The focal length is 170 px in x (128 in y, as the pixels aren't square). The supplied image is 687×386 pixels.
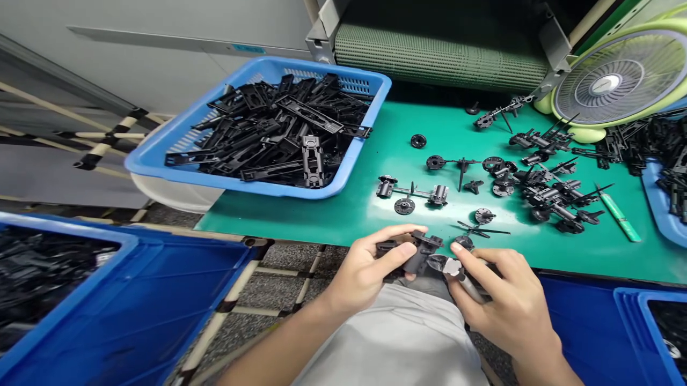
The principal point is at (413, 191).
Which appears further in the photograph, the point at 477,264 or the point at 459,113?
the point at 459,113

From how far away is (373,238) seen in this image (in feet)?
0.573

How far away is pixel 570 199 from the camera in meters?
0.349

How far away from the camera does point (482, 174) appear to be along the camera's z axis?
381 millimetres

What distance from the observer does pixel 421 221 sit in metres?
0.314

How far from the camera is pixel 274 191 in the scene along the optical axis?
0.684 ft

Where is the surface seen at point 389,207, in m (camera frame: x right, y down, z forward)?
(-0.044, 0.039, 0.322)

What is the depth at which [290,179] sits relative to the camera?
0.797ft

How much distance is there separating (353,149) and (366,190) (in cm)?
11.4

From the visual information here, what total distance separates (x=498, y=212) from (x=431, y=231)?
5.52 inches

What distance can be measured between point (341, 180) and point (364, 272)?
0.471ft

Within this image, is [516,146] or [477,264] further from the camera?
[516,146]

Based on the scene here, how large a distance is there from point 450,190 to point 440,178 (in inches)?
1.67

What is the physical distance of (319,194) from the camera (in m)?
0.215

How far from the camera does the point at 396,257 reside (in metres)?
0.155

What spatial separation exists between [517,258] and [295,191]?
266 mm

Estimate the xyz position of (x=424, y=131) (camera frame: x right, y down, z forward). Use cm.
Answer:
(2.6, -19.0, 41.4)

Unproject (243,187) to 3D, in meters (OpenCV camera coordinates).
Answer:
(-0.201, -0.007, 0.207)

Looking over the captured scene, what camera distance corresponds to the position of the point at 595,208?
14.47 inches

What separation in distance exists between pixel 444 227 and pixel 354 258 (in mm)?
183
